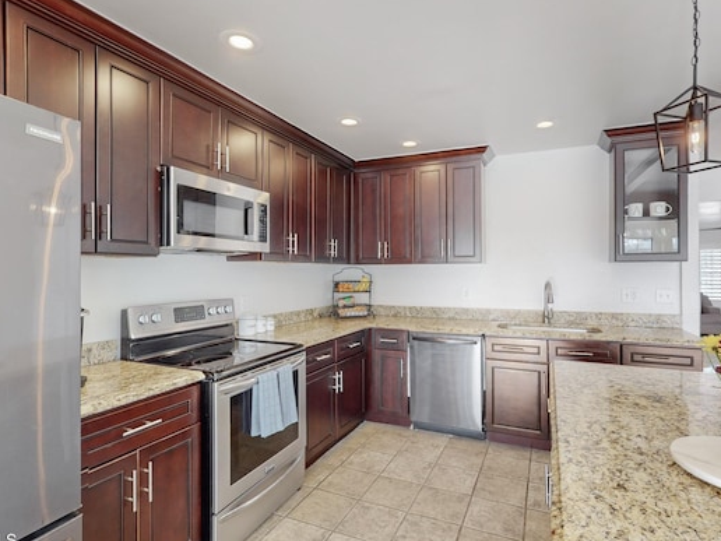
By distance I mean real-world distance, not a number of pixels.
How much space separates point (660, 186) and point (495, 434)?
233cm

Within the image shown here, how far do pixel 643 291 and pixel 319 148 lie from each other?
9.73 ft

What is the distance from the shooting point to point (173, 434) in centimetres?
177

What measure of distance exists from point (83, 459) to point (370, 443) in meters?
2.25

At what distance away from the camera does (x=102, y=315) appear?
6.86 feet

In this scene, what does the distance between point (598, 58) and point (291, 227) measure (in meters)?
2.16

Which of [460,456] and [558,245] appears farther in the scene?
[558,245]

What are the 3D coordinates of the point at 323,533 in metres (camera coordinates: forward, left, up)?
(2.17, 0.20, -1.39)

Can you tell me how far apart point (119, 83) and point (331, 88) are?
3.70 ft

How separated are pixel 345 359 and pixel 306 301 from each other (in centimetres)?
83

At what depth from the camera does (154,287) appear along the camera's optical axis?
239 centimetres

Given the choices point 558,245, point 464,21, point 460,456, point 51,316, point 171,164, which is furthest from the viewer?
point 558,245

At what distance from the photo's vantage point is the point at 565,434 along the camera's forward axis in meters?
1.18

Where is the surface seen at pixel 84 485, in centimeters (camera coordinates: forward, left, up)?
(143, 95, -74)

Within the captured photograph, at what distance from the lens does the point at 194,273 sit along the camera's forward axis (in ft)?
8.76

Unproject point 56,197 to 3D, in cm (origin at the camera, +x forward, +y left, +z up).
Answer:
(121, 89, 21)

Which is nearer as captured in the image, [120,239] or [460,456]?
[120,239]

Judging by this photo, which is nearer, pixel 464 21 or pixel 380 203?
pixel 464 21

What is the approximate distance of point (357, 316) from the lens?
4.09m

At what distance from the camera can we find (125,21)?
181 centimetres

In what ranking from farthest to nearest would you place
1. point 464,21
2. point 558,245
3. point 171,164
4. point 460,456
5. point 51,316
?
point 558,245 > point 460,456 > point 171,164 > point 464,21 > point 51,316

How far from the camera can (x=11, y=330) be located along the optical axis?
110cm

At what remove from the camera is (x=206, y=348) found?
2.50m
